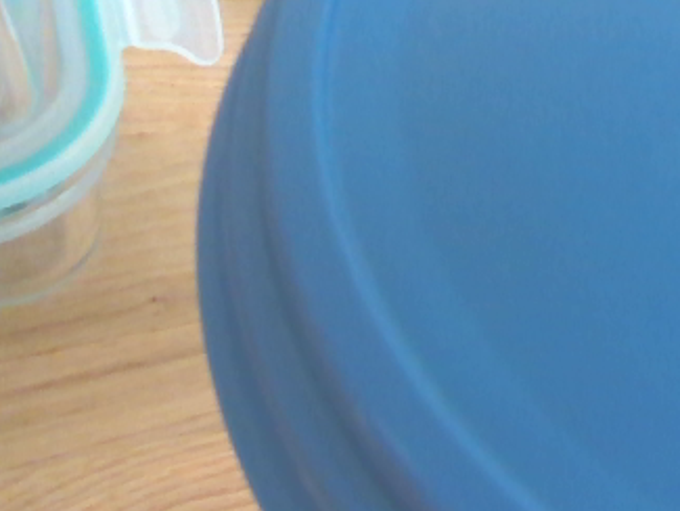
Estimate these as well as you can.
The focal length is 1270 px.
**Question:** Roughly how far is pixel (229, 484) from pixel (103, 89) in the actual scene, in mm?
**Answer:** Roughly 100mm.

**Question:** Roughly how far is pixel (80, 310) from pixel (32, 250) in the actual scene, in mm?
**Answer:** Roughly 20mm.

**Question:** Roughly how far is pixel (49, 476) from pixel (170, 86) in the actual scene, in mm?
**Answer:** Roughly 127mm.

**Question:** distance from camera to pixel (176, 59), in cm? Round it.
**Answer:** Roughly 40cm.

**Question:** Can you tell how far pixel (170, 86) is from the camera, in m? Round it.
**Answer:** Roughly 0.39m.

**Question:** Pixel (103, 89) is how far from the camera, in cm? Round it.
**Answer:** Roughly 30cm.

